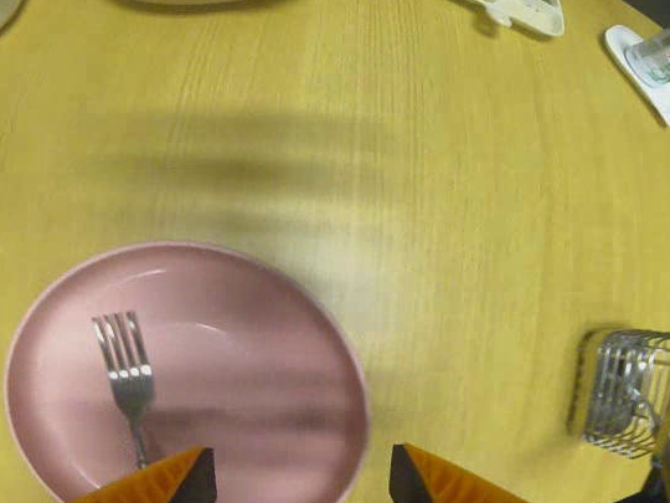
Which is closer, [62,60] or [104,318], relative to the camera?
[104,318]

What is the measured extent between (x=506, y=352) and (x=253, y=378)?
0.17 m

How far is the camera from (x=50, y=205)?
0.662 feet

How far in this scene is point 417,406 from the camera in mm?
233

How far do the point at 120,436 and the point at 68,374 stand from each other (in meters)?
0.05

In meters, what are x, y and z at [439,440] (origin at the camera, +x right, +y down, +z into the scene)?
(0.071, 0.139, 0.233)

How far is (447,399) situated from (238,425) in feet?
0.43

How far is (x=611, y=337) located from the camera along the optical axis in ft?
0.83

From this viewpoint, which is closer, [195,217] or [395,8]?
[195,217]

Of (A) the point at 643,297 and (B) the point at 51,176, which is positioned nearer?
(B) the point at 51,176

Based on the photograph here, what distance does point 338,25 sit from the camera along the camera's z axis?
10.43 inches

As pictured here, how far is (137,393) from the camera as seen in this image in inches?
7.39

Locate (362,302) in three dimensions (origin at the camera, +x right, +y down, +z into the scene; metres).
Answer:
(0.016, 0.034, 0.235)

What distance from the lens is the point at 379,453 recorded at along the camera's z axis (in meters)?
0.22

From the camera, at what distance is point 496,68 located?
0.29m

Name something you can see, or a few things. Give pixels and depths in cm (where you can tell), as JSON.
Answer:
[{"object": "wire cutlery holder", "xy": [634, 388]}, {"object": "saucer", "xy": [663, 98]}, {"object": "pink plate", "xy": [243, 369], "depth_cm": 20.6}, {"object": "metal fork", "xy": [127, 374], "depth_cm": 18.9}]

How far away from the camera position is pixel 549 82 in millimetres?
308

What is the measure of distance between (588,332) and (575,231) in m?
0.09
